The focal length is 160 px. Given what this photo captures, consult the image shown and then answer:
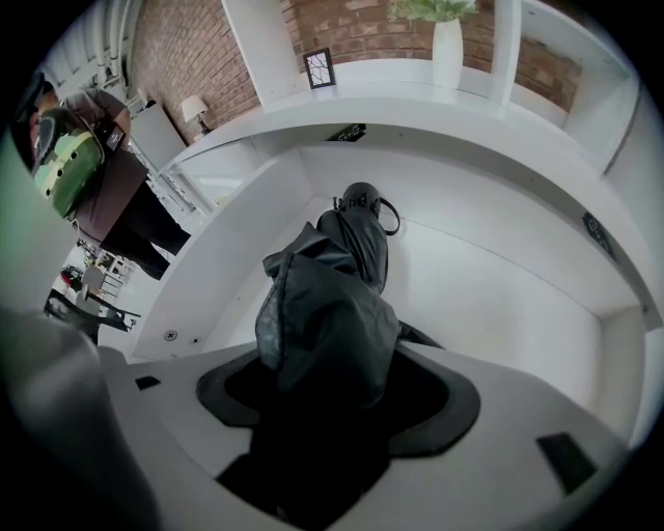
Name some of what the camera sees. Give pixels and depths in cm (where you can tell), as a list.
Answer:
- open white drawer [498,301]
- folded black umbrella [333,311]: 8.0 cm

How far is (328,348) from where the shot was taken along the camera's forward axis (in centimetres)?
7.3

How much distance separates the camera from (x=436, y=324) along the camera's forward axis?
0.357 feet

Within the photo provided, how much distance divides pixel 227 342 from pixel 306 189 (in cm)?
19.8

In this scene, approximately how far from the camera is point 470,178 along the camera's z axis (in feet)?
0.30

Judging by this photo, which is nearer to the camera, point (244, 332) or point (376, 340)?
point (376, 340)

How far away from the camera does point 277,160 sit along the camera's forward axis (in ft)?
0.47

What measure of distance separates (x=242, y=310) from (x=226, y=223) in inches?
3.46

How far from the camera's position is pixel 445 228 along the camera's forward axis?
138 mm

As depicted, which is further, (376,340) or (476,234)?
(476,234)

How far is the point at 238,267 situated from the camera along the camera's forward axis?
15.0cm

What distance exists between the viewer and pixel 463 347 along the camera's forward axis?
9.5cm

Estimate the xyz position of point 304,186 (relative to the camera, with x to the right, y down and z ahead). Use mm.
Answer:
(-37, -99, 183)

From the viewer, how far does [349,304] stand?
0.266 ft

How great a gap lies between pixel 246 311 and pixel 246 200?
110 mm

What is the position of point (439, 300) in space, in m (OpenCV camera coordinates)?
(0.088, 0.030, 0.116)

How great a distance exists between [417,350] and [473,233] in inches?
4.86

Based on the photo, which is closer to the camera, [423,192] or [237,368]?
[237,368]
